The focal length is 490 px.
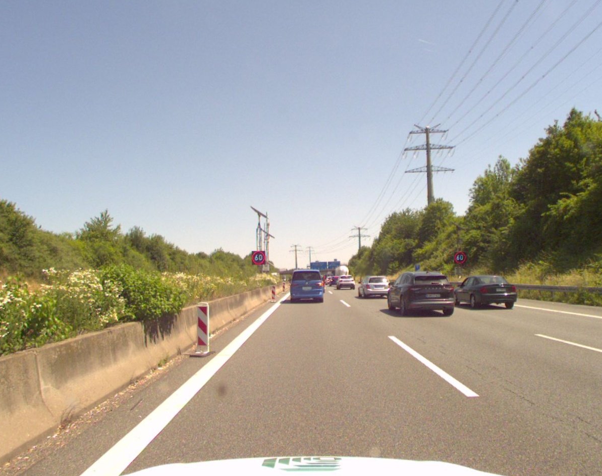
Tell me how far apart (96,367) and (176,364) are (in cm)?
240

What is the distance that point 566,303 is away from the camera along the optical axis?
22453mm

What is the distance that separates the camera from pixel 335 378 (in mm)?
7123

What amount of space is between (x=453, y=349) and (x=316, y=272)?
17.6m

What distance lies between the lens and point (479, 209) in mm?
57268

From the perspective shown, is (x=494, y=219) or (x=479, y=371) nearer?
(x=479, y=371)

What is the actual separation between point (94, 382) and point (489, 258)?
42.5 meters

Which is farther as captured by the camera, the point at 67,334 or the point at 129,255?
the point at 129,255

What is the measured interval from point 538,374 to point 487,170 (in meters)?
61.3

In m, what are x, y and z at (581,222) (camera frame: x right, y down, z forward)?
(19.81, -1.00, 34.98)

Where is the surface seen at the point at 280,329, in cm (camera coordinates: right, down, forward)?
(-57, 256, 1359)

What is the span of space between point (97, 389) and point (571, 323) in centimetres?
1305

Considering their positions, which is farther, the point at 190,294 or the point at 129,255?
the point at 129,255

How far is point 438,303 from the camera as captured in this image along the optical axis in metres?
16.8

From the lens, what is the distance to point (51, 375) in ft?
16.6

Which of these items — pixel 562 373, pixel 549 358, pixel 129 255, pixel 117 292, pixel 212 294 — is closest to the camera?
pixel 562 373

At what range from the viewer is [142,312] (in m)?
8.08

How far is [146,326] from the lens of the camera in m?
8.26

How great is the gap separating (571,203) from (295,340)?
3238 centimetres

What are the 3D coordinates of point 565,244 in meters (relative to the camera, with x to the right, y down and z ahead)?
(19.15, 0.55, 35.70)

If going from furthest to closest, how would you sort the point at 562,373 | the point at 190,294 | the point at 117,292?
1. the point at 190,294
2. the point at 117,292
3. the point at 562,373

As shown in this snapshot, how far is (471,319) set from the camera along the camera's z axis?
15420 millimetres

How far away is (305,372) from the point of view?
7560mm
